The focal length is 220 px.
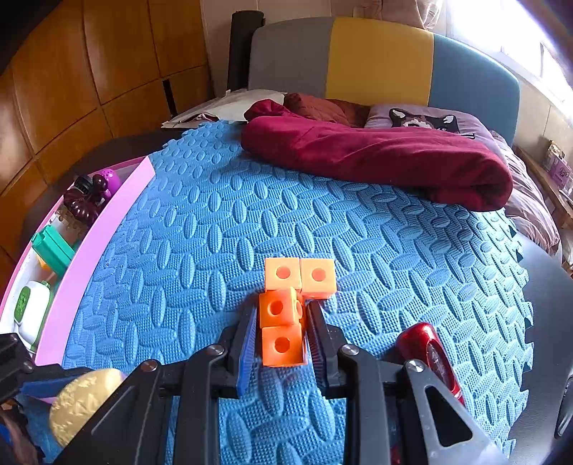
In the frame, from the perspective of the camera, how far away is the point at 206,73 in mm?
1020

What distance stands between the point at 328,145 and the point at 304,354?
19.7 cm

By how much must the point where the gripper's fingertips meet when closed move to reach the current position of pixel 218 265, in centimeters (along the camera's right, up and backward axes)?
(-4.7, 2.5, -2.7)

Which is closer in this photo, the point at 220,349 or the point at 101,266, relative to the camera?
the point at 220,349

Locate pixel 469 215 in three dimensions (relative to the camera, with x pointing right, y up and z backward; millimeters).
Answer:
(218, 40, -183)

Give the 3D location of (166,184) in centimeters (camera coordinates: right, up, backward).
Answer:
(-14.3, 8.1, -23.7)

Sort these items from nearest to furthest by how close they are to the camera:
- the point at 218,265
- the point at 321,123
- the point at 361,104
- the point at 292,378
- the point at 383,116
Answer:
the point at 292,378, the point at 218,265, the point at 321,123, the point at 383,116, the point at 361,104

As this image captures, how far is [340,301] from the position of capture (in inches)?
5.30

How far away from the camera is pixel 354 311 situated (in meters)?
0.129

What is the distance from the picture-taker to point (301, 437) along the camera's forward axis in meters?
0.084

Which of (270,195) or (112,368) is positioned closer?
(112,368)

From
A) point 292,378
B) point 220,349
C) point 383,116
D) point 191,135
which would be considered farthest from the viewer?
point 383,116

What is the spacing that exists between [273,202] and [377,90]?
0.725 metres

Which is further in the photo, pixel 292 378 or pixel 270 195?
pixel 270 195

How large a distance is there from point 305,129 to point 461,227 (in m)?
0.201

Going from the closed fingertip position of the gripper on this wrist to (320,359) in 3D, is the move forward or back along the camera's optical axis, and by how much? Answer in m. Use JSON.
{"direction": "back", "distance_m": 0.052}

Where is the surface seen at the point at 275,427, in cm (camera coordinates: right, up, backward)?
(-0.3, -9.4, -8.8)

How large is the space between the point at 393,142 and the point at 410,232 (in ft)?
0.307

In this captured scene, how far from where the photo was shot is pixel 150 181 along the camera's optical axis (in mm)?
247

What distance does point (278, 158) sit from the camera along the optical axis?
0.744 ft

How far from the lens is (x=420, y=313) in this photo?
0.405 feet

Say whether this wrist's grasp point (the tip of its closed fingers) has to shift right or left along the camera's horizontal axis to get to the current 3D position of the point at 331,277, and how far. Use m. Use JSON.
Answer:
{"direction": "right", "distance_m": 0.027}

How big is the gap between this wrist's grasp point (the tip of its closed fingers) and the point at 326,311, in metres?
0.027

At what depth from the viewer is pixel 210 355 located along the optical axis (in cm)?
7.4

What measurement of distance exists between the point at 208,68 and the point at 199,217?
4.845ft

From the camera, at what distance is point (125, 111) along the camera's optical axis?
28.54 inches

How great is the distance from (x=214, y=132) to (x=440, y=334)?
0.411m
